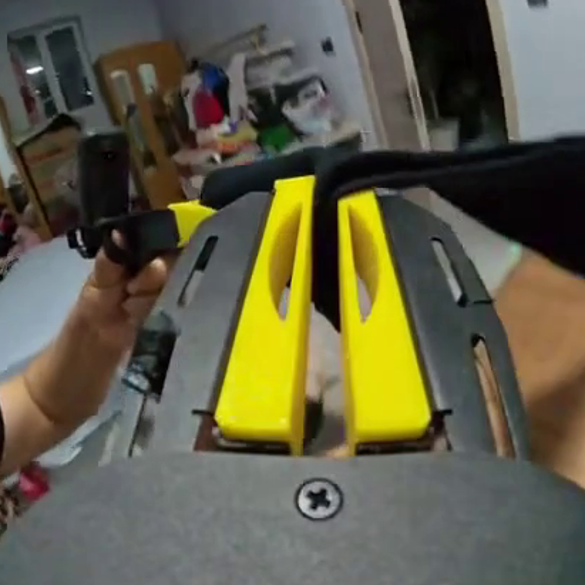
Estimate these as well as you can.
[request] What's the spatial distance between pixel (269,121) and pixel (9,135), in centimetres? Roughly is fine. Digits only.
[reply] 289
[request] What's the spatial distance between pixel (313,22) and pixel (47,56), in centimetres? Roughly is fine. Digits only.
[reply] 328
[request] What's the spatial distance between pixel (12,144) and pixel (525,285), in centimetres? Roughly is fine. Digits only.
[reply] 446
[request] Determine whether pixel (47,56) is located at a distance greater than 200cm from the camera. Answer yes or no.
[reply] yes
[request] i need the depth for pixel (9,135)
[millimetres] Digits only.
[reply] 3334
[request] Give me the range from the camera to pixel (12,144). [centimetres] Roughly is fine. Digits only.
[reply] 334
